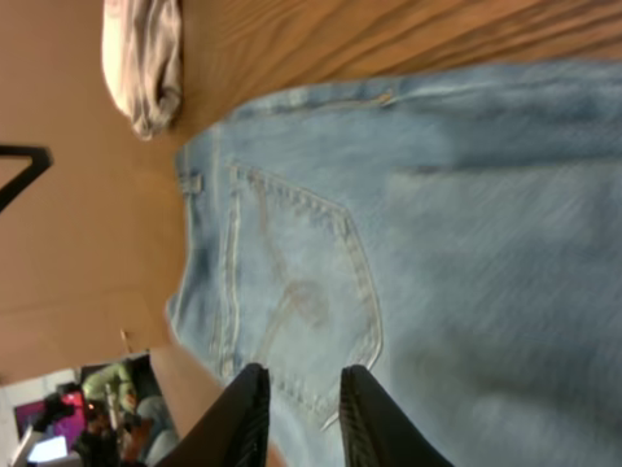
Question: More than 1.8 m between the camera and the spot at pixel (101, 180)?
[A] No [B] Yes
Answer: A

Question: Give the depth of the spot at pixel (407, 354) relative to the camera.
[A] 0.163 m [B] 0.290 m [C] 0.519 m
Answer: A

Question: Roughly how far is the spot at pixel (489, 31) from the spot at pixel (101, 180) in the actual scene?
[A] 0.808 m [B] 2.444 m [C] 1.405 m [D] 4.250 m
Answer: A

Question: Depth check: is the spot at pixel (445, 314) in front of the spot at pixel (617, 241) from the camera's point of view?
[A] No [B] Yes
Answer: A

Question: Am I right that the spot at pixel (406, 428) is closer to the camera than the spot at pixel (30, 241), or not?
[A] No [B] Yes
Answer: B

Question: Length of the straight line joining the spot at pixel (30, 241) and the spot at pixel (406, 428)?
[A] 0.533 m [B] 0.872 m [C] 0.199 m [D] 0.325 m
Answer: B

Question: Compute the depth of the spot at pixel (489, 31) in camera coordinates.
[A] 0.132 m [B] 0.070 m
Answer: A

